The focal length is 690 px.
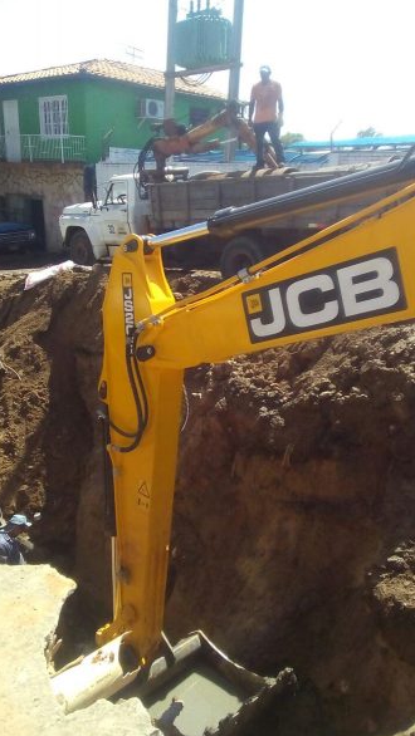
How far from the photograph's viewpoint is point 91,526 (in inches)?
327

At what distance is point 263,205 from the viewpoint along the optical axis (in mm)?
3686

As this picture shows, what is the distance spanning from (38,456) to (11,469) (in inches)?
14.9

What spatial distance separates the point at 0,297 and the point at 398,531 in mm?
9422

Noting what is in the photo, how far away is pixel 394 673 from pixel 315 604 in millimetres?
1048

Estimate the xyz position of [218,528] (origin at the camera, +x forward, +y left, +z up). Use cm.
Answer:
(685, -11, -160)

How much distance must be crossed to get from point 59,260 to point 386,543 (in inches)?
712

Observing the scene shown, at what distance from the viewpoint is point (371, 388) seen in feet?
19.8

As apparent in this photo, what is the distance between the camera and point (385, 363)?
19.8 ft

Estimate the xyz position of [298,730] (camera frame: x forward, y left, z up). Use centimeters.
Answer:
(505, -67, -267)

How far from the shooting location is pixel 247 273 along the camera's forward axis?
12.0 feet

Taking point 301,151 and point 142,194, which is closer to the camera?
point 142,194

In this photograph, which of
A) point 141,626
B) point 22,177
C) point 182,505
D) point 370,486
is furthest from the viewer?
point 22,177

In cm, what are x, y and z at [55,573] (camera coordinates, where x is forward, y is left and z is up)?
(428, 95, -128)

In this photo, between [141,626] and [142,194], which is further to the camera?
[142,194]

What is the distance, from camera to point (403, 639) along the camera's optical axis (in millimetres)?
4718

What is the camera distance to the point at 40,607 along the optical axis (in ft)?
12.8

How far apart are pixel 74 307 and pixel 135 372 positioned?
22.3 feet

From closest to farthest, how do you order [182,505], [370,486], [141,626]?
[141,626] < [370,486] < [182,505]

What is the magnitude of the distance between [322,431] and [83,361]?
4.77 metres

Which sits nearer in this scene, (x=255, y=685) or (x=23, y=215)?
(x=255, y=685)

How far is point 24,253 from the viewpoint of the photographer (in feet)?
76.8

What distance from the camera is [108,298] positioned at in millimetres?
4250
